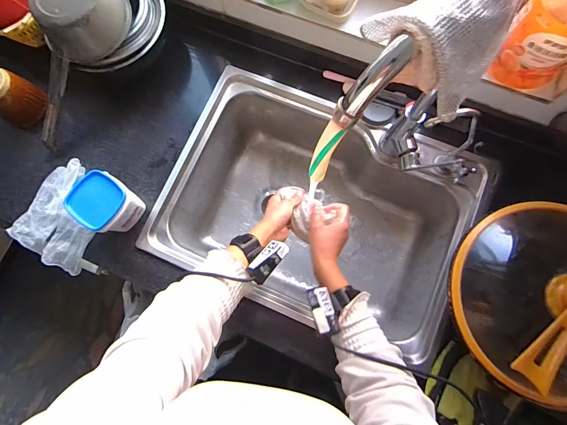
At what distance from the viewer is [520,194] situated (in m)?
0.782

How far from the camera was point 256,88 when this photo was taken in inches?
28.02

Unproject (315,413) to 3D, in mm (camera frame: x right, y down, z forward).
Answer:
(34, 214, 333)

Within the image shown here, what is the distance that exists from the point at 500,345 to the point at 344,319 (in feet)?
0.829

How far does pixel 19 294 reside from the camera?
1.441 metres

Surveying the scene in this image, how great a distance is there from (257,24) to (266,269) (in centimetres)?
56.5

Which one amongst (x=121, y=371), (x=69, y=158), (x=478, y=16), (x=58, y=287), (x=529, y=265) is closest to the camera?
(x=478, y=16)

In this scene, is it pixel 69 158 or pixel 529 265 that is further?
pixel 69 158

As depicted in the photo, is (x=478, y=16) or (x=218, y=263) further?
(x=218, y=263)

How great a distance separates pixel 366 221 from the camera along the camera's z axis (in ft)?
2.776

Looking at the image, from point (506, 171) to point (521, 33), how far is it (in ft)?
1.451

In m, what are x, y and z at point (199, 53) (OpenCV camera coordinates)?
(-0.283, -0.537, 1.054)

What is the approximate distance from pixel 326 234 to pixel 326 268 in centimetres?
5.8

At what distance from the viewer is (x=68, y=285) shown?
131.0 cm

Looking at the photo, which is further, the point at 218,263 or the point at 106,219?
the point at 106,219

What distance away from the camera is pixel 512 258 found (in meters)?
0.525

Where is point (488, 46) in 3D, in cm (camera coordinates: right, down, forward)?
(17.5, -14.2, 26.8)

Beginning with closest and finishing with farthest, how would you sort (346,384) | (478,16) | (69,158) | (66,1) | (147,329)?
1. (478,16)
2. (147,329)
3. (346,384)
4. (66,1)
5. (69,158)

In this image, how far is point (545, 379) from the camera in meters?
0.411

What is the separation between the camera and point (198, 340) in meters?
0.360

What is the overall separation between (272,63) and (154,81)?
310 mm

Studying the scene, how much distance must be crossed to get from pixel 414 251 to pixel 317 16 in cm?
56.5

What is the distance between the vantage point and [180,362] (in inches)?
12.74
